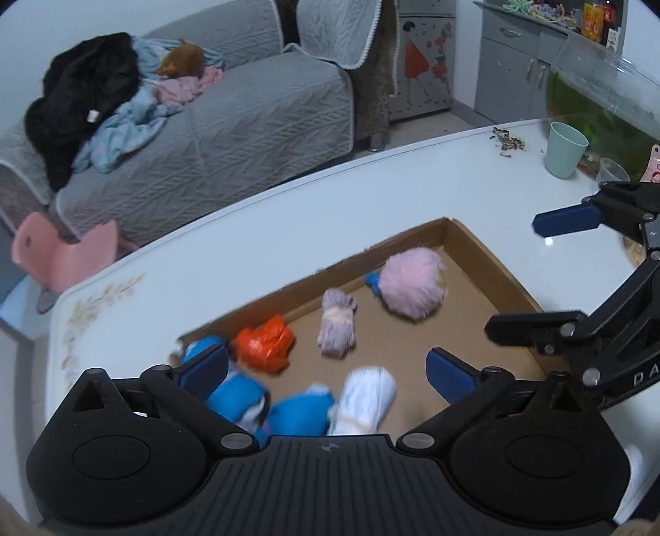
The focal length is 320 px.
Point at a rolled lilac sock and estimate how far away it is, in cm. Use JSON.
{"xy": [336, 322], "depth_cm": 27.7}
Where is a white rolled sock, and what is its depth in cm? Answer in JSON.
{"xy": [365, 398], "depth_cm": 23.7}
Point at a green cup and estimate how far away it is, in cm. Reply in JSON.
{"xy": [565, 149], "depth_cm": 35.2}
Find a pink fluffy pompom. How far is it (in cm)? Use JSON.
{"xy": [413, 289], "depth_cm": 26.9}
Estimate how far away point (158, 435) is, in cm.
6.1
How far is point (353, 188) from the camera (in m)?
0.41
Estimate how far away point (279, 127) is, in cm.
77.3
